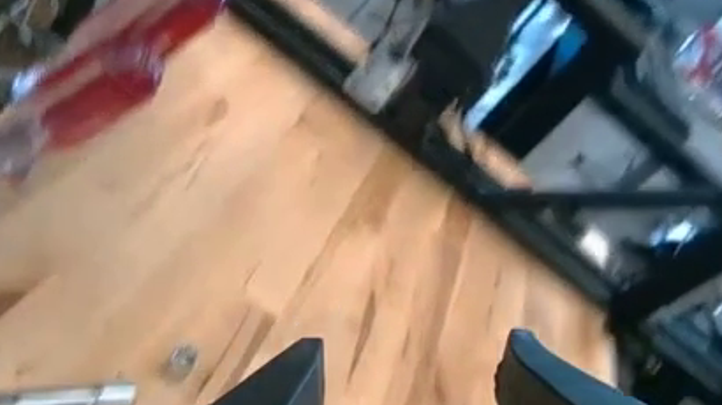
Does the small socket seen at (178,363) lie closer than 70 centimeters to the tips of the claw? Yes or no?
Yes
